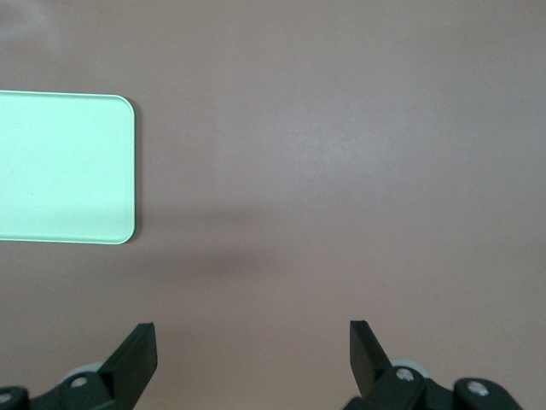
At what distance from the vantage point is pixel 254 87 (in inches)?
22.88

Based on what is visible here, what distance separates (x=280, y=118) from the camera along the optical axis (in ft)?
1.93

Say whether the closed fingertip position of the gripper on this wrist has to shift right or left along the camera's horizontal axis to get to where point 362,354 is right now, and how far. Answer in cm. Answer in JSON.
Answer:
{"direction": "right", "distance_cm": 4.4}

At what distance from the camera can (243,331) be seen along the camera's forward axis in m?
0.62

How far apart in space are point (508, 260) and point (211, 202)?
56.4 centimetres

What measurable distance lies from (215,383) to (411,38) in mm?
731

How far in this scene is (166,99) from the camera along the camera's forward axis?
0.58 metres

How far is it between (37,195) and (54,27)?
0.969 feet

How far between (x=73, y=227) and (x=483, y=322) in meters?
0.79

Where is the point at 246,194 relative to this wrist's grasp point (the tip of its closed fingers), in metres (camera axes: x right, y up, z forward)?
(-0.040, 0.082, 0.436)

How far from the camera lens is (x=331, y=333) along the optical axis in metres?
0.62

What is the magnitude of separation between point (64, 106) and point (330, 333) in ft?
2.09

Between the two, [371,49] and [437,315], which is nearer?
[371,49]

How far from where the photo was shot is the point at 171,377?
0.63 m

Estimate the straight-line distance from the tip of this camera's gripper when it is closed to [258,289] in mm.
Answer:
463

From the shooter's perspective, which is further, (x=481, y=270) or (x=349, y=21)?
(x=481, y=270)

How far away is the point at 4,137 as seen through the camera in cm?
58.2

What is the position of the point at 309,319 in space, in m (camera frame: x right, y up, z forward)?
(0.064, -0.214, 0.623)

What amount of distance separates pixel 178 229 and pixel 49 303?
0.942 feet

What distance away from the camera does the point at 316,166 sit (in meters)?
0.59

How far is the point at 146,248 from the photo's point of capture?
609 millimetres

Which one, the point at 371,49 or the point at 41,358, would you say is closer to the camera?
the point at 371,49

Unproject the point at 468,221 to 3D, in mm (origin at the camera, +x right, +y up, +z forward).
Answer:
(357, -28, 605)

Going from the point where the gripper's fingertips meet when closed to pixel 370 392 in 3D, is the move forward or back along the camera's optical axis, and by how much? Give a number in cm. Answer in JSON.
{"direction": "back", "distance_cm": 6.8}

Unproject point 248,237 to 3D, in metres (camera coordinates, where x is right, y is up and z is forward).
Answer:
(-0.049, -0.058, 0.608)
